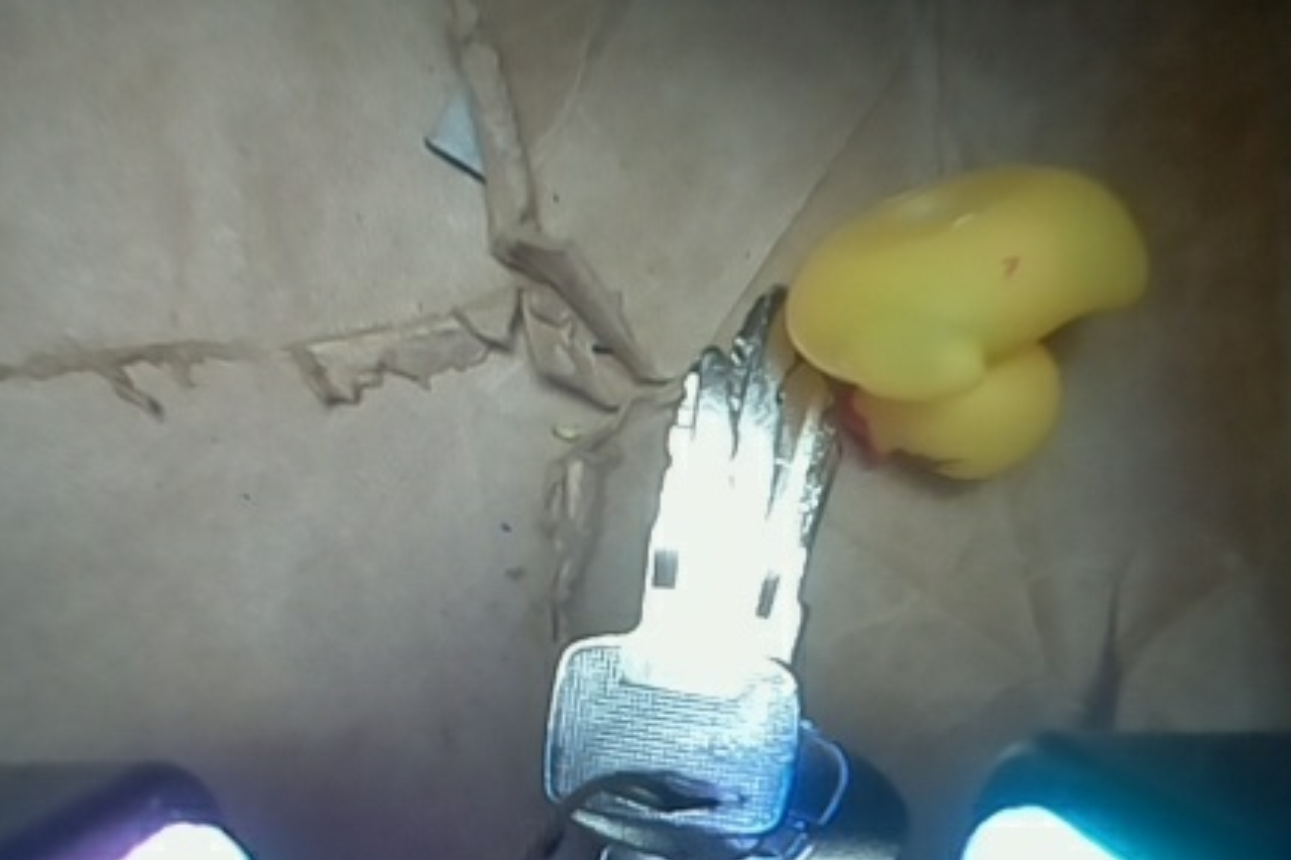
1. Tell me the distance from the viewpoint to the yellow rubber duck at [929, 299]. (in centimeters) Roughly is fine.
9 centimeters
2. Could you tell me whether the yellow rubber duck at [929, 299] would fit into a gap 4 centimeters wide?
Yep
